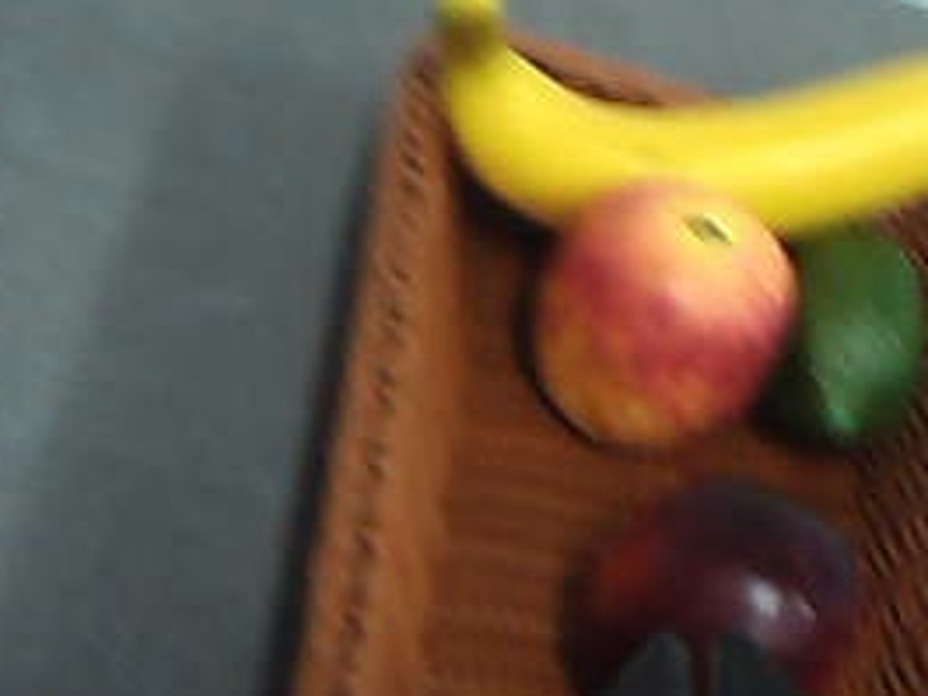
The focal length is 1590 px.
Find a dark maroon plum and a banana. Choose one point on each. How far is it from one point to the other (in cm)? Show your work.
Dark maroon plum: pixel (726, 557), depth ≈ 35.3 cm
Banana: pixel (842, 148), depth ≈ 47.5 cm
Gap in the image plane ≈ 10.9 cm
Depth gap = 47.5 - 35.3 = 12.2 cm
Straight-line distance = sqrt(gap in the image plane^2 + depth gap^2) = sqrt(10.9^2 + 12.2^2) = 16.4 cm
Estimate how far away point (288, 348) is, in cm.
43.7
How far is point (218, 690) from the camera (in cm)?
35.2
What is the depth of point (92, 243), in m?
0.435
